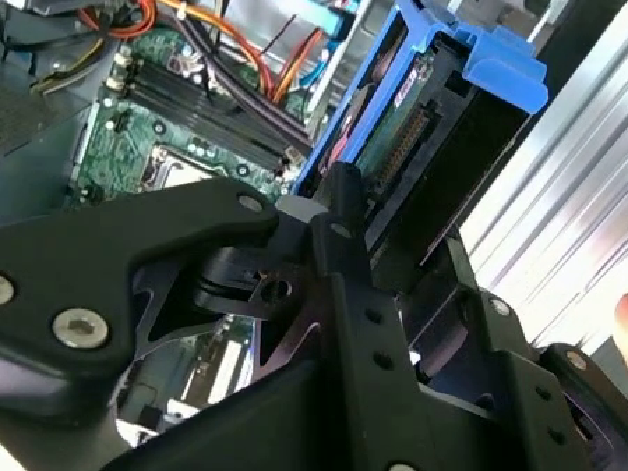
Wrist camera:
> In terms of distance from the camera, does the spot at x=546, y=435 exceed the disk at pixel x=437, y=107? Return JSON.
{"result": false}
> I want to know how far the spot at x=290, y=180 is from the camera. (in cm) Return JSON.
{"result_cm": 46.0}
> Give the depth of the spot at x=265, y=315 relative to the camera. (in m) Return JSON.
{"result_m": 0.116}
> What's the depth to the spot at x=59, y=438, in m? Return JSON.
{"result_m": 0.067}
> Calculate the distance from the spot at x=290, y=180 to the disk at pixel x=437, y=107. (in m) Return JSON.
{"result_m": 0.335}
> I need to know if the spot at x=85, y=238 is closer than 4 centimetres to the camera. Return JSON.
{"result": false}
